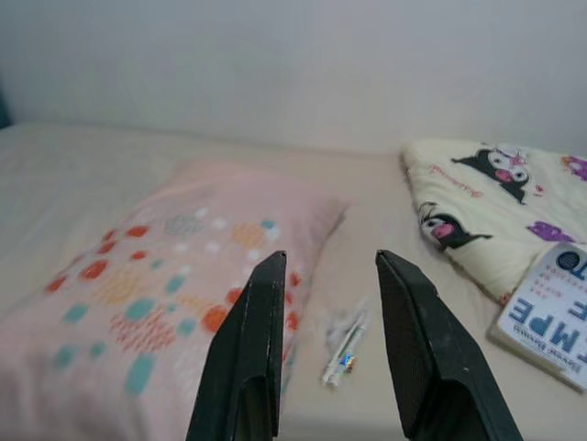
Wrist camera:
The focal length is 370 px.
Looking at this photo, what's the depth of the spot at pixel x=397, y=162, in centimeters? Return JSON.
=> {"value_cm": 116.0}
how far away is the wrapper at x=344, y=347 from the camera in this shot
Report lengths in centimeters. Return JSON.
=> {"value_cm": 58.1}
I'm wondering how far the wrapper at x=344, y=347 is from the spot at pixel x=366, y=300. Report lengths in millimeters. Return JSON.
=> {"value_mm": 121}
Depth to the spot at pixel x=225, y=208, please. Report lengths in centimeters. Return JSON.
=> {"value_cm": 64.3}
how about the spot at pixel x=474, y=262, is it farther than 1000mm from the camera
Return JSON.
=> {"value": false}
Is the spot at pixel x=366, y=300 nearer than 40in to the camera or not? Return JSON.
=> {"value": true}
